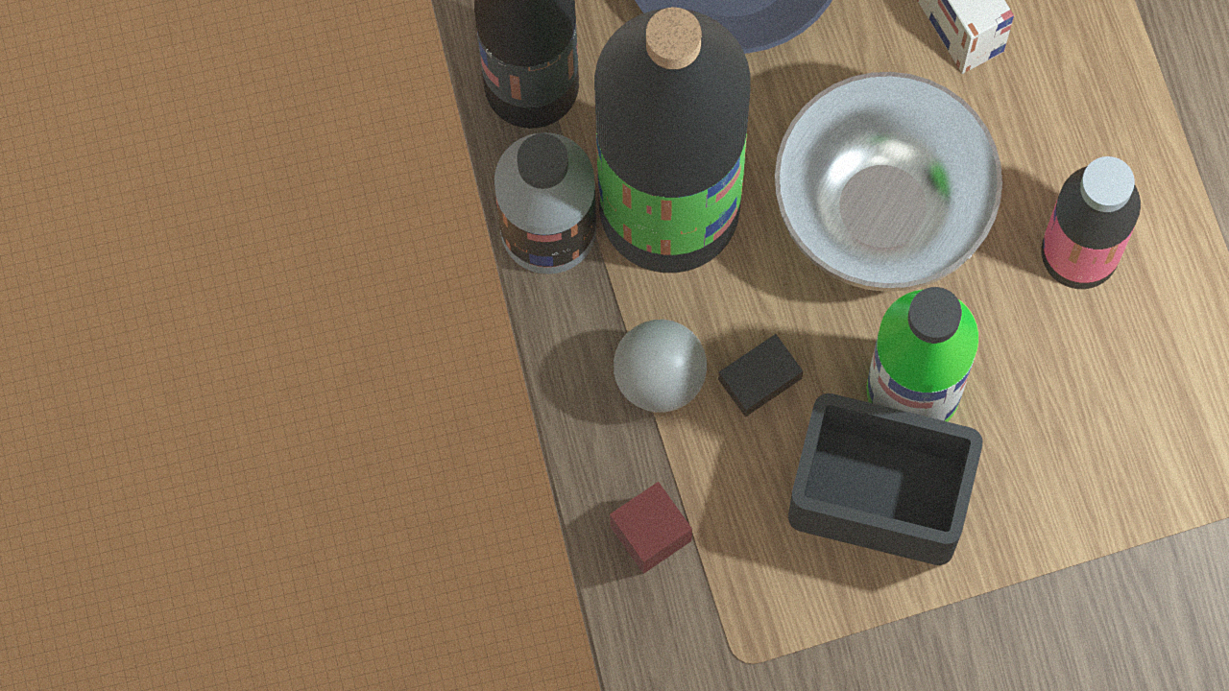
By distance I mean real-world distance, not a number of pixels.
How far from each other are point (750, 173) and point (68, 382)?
103.9cm

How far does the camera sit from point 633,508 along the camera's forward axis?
2.20 meters

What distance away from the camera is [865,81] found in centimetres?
224.4

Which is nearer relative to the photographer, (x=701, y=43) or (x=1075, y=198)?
(x=701, y=43)

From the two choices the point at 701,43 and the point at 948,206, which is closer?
the point at 701,43

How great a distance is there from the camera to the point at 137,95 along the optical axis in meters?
3.22

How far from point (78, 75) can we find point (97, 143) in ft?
0.22

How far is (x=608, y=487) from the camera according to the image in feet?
7.34

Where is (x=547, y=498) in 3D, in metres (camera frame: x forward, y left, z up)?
(3.124, 0.057, -0.131)

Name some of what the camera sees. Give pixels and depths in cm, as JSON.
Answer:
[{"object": "bin", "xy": [884, 479], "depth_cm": 223.2}]

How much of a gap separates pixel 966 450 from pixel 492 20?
0.38 meters

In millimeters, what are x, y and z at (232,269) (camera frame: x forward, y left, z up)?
(3180, 331, 66)

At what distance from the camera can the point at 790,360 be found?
2.23 metres

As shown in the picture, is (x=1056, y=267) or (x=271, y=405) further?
(x=271, y=405)

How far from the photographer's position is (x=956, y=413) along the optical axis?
224.5 centimetres

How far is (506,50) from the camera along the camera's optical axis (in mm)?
2163

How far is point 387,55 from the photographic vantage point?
323.1 centimetres

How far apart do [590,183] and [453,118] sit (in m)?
1.05
